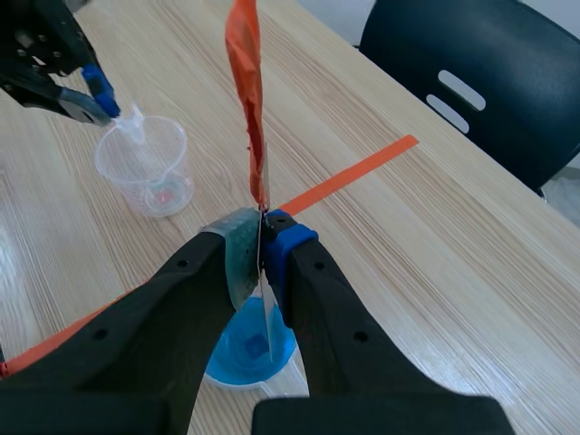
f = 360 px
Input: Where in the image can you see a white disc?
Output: No white disc in view
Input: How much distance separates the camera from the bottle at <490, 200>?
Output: No bottle visible
Input: Check whether the camera can see an empty cup.
Output: Yes
